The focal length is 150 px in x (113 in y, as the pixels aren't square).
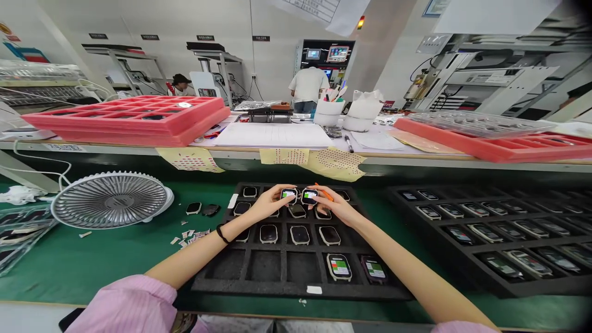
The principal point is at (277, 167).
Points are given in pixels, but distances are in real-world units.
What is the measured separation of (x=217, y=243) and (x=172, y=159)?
315 millimetres

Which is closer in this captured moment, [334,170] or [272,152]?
[272,152]

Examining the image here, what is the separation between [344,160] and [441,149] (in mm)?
254

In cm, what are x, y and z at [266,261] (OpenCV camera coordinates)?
(-2.1, 24.3, 28.8)

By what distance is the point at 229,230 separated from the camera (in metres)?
0.282

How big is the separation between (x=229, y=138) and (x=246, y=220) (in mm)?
268

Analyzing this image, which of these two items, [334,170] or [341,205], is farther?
[334,170]

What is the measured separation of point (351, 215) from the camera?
301mm

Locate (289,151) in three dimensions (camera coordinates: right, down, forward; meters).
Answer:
(0.032, -0.052, 0.368)

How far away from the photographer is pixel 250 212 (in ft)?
0.988

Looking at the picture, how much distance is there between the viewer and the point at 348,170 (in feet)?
1.337

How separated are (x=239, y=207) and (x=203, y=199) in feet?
0.620

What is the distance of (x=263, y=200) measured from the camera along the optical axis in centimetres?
31.7

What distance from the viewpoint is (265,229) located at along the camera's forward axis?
33.8 centimetres

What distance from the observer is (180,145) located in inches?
13.52

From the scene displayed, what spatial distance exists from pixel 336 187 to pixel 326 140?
0.205 m

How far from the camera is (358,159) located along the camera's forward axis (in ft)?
1.241

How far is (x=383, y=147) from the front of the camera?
38.5 cm

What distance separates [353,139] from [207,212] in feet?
1.693

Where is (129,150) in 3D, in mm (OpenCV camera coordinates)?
(-405, -61, 402)
